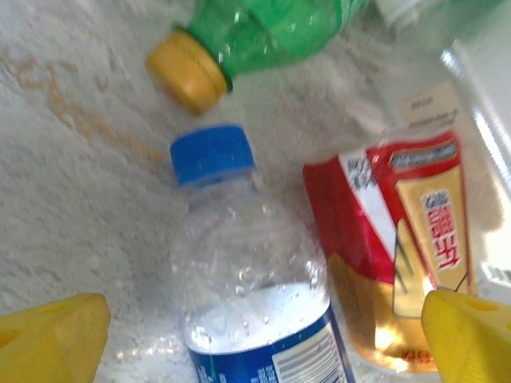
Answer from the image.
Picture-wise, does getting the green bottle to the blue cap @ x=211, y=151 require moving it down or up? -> down
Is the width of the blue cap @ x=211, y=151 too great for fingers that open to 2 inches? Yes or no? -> no
